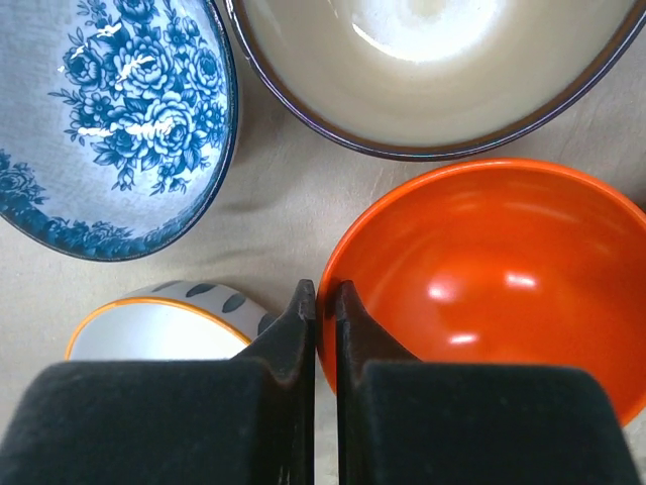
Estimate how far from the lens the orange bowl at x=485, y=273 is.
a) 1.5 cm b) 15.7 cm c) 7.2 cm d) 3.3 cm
b

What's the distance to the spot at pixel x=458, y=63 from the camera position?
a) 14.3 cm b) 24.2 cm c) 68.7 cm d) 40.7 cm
a

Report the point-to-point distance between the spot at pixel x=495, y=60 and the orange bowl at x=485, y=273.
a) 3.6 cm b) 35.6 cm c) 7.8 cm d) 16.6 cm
c

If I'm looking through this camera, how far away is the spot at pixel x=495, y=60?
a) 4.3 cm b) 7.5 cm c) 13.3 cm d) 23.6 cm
c

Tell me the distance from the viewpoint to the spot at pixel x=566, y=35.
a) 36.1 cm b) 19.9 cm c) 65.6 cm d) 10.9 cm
d

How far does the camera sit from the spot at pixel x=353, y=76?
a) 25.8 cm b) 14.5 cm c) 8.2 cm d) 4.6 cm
b

